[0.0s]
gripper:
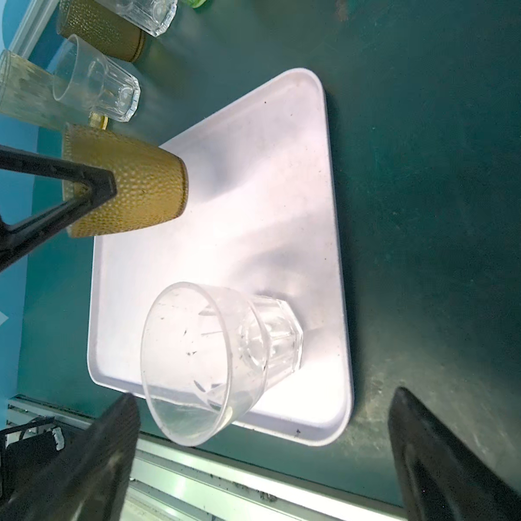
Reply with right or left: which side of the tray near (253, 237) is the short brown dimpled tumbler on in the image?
left
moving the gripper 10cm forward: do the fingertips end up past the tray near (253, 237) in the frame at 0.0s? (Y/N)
N
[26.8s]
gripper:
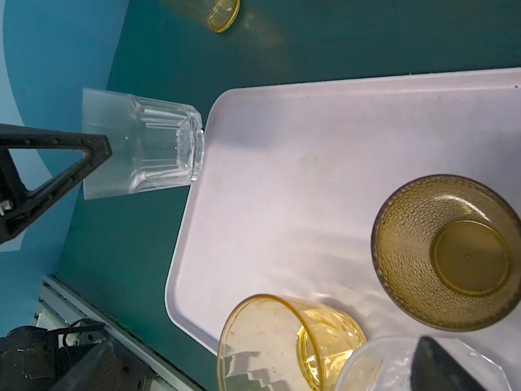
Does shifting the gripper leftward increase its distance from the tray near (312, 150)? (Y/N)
Y
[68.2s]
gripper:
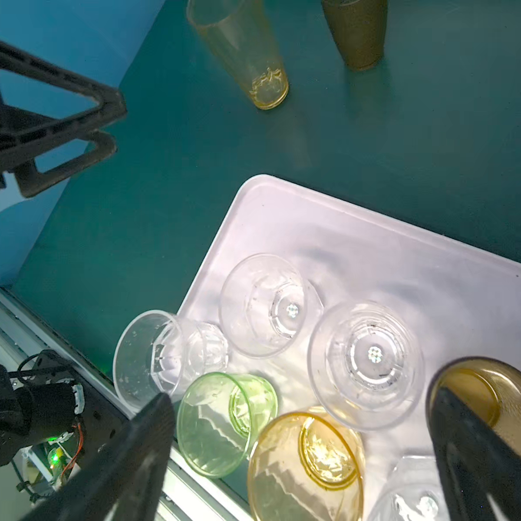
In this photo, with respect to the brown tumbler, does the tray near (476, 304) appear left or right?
right
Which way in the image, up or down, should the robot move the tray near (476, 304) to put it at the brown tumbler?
up
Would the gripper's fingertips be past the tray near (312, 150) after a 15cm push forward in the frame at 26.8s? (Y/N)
N
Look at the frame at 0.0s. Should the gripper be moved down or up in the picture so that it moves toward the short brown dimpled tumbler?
up
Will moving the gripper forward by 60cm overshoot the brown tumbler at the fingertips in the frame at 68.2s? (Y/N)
Y
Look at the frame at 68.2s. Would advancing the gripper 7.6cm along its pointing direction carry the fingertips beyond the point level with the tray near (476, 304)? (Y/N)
N
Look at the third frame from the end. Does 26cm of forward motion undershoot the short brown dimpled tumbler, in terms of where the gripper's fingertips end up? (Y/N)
N
